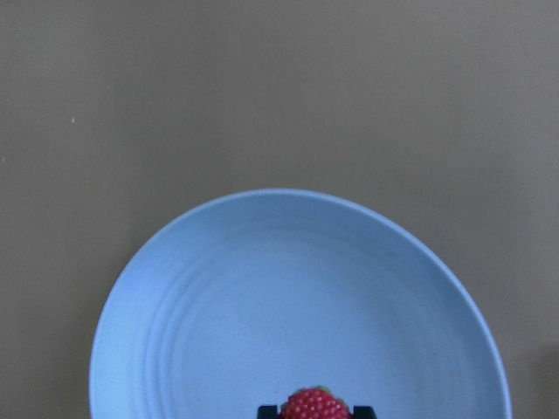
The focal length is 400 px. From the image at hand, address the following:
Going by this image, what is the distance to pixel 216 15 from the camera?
0.26m

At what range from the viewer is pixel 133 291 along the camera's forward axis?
0.24 metres

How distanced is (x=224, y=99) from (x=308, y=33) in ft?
0.22

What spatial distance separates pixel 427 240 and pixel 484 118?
74mm

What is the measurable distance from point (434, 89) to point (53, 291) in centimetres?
28.1

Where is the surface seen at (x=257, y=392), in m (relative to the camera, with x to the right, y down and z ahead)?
(-0.014, 0.111, 0.243)

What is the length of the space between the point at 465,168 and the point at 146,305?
203 mm

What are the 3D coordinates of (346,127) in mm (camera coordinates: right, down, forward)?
(39, -48, 239)

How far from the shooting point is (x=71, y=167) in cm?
28.3

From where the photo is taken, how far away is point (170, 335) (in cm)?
25.3

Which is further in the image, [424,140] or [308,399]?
[424,140]

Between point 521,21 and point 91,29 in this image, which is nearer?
point 521,21

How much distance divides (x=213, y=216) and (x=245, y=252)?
1.20 inches

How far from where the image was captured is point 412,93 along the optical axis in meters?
0.23

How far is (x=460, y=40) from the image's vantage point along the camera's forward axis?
22.6 centimetres

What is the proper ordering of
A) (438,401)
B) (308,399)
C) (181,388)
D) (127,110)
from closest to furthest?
(308,399) < (438,401) < (181,388) < (127,110)

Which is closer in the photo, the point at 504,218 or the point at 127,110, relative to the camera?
the point at 504,218

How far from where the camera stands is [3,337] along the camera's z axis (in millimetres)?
290

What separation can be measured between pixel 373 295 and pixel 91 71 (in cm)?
24.2

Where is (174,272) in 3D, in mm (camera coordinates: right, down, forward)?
(-65, 39, 246)

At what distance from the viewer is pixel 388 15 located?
0.776 ft

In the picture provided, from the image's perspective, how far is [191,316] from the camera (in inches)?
9.93

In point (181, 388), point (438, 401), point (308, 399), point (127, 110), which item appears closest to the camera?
point (308, 399)
